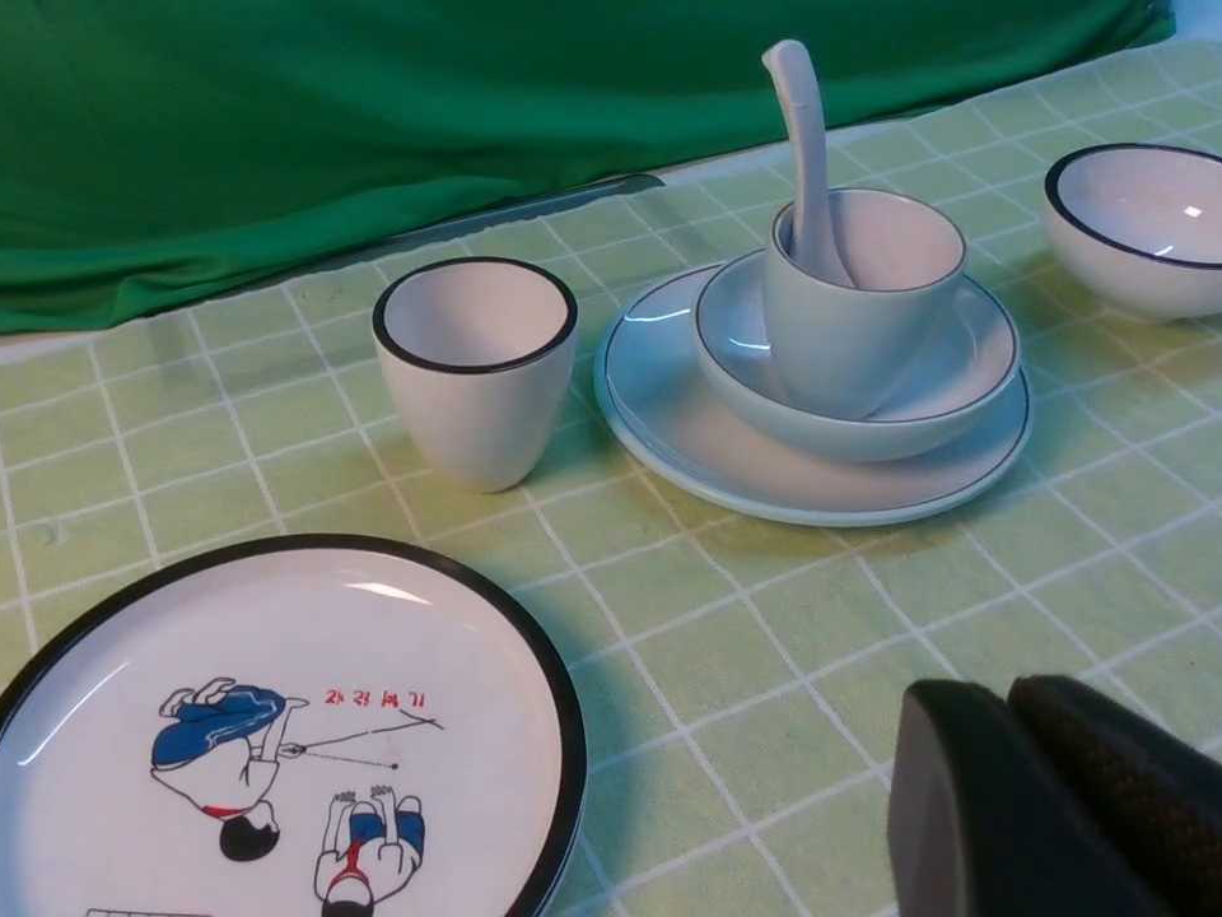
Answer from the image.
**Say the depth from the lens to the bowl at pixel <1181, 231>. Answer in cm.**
about 55.1 centimetres

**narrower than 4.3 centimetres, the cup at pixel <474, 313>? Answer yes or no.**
no

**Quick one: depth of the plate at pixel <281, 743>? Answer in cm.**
about 37.2 centimetres

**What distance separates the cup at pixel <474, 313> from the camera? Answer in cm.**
about 45.3 centimetres

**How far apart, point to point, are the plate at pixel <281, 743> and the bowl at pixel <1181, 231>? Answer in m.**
about 0.473 metres

